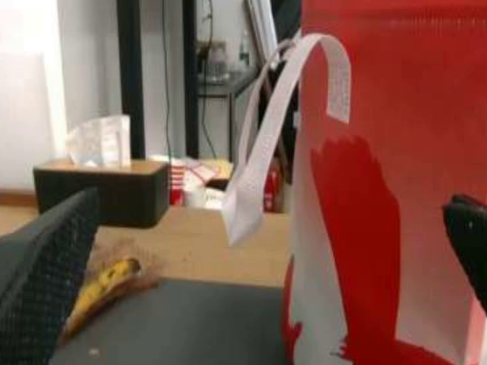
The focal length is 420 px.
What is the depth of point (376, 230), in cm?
21.2
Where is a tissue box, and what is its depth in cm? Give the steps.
Pixel: (133, 191)
Endpoints: (36, 191), (167, 194)
Size in pixels = √((167 − 36)² + (194 − 191)²) = 131 px
True size ≈ 23.8 cm
Distance = focal length × true size / size in pixels = 420 × 23.8 / 131 = 76.3 cm
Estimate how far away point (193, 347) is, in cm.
47.9
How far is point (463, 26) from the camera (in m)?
0.152
